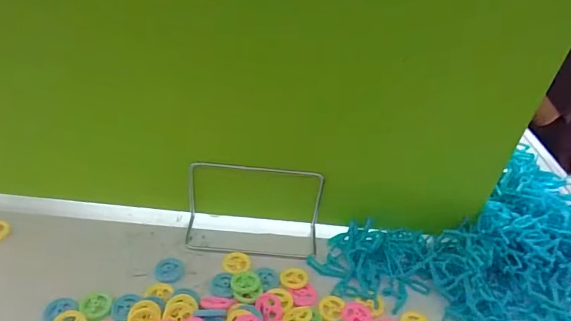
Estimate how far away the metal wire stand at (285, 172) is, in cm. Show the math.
Endpoints: (188, 205), (318, 216)
Physical size ~ 14.4 cm
Size in the image = sqrt((318 - 188)**2 + (216 - 205)**2) = 130 px
Focal length ~ 440 px
Depth = focal length * physical size / size in the image = 440 * 14.4 / 130 = 48.7 cm
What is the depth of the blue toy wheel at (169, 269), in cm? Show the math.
Endpoints: (154, 270), (184, 270)
Physical size ~ 3.2 cm
Size in the image = 184 - 154 = 30 px
Depth = focal length * physical size / size in the image = 440 * 3.2 / 30 = 46.9 cm
